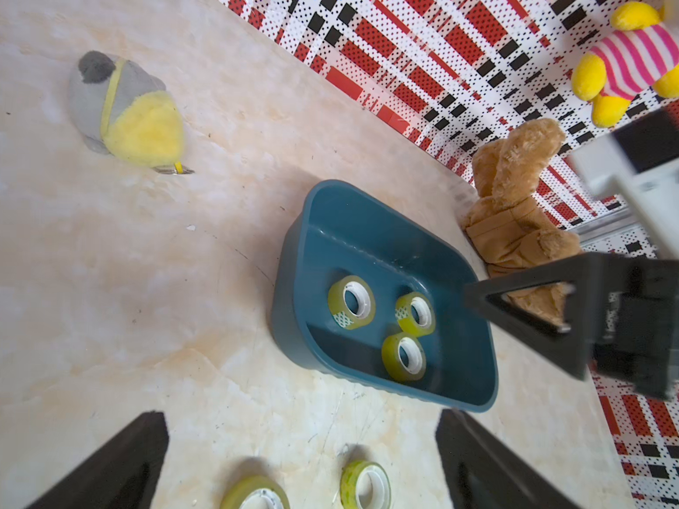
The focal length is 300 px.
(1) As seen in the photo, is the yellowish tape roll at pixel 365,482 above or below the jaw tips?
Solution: below
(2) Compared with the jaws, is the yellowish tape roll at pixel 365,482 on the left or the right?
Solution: right
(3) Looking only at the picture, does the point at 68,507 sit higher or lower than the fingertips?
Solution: lower
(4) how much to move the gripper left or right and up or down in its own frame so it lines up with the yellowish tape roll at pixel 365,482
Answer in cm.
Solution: right by 5.5; down by 18.7
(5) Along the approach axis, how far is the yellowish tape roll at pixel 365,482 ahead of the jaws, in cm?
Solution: 8.3
